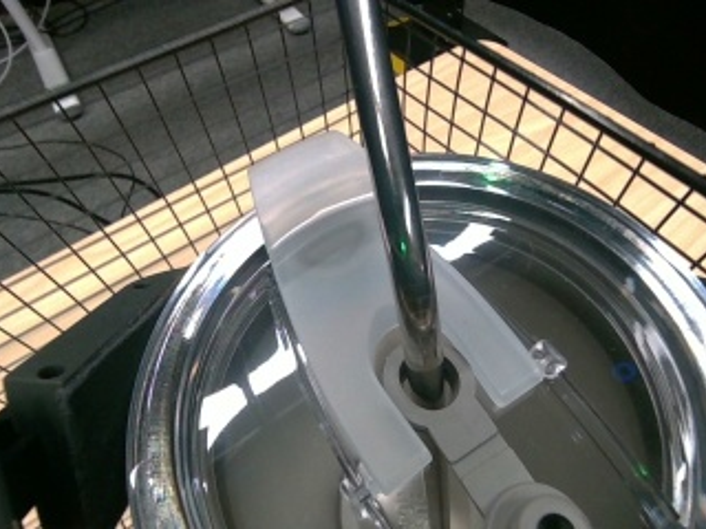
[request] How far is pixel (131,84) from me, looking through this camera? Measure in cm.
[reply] Maybe 149.4 centimetres.
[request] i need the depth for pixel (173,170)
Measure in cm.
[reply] Depth: 127.3 centimetres.
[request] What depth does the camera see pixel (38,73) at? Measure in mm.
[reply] About 1541 millimetres.
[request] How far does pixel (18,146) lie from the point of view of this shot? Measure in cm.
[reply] Roughly 136.7 centimetres from the viewpoint.
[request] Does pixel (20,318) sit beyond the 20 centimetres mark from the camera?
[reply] Yes
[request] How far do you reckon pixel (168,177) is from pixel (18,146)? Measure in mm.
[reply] About 471 millimetres.
